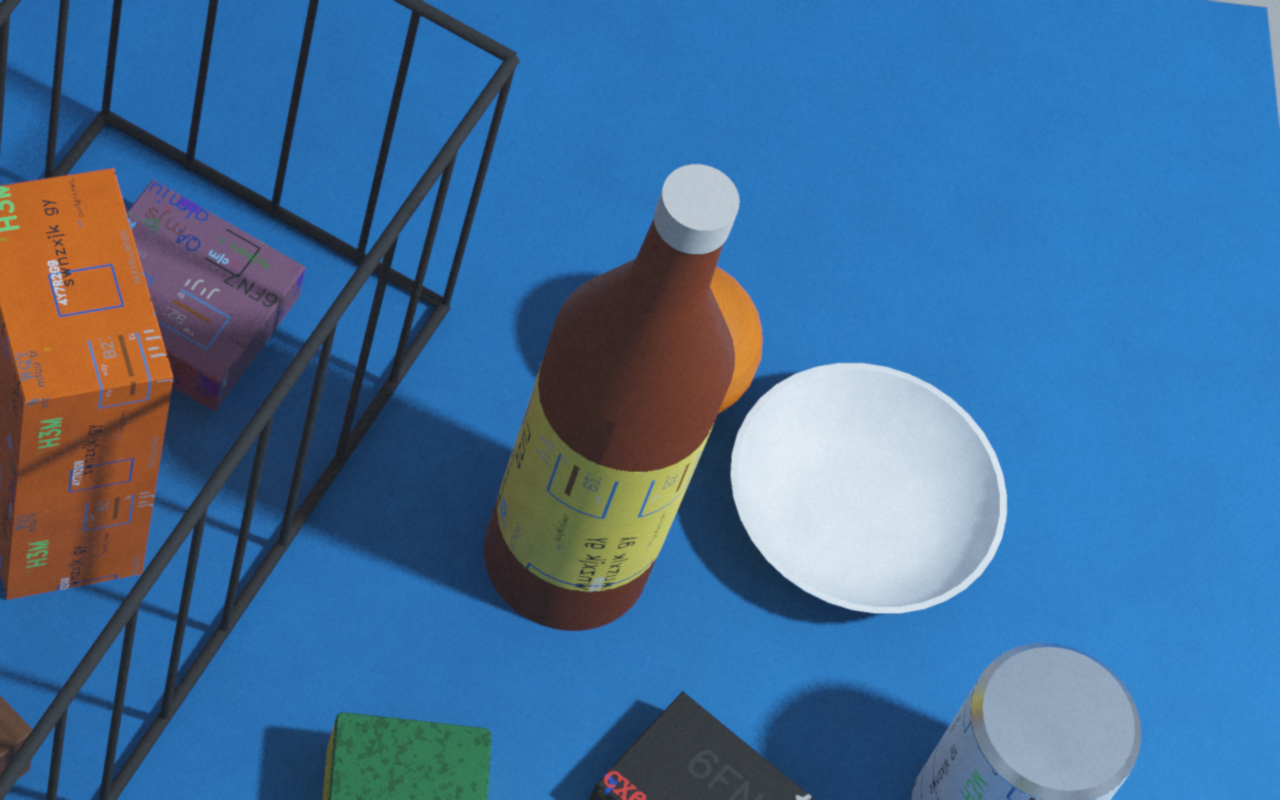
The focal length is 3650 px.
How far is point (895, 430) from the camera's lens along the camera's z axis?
1.70 m

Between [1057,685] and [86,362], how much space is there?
42.7 cm

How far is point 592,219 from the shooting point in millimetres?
1743

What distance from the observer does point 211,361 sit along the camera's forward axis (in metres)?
1.63

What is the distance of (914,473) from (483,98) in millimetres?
313

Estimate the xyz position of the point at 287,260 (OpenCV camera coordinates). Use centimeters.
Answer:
(-16.1, -6.4, 166.7)

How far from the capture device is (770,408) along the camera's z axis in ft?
5.51

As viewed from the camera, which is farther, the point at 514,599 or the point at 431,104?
the point at 431,104

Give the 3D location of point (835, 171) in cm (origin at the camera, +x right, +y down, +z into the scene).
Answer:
(9.5, -11.2, 178.3)

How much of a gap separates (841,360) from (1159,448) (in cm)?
15.8

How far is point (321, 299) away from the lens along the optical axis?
169.2cm

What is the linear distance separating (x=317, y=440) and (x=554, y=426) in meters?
0.19

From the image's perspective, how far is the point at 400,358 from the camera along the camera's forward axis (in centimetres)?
165.0

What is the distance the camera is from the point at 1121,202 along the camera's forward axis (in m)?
1.81

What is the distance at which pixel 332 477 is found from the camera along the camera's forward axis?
1641 millimetres

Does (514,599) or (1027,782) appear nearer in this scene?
(1027,782)

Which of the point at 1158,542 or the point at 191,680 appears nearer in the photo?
the point at 191,680
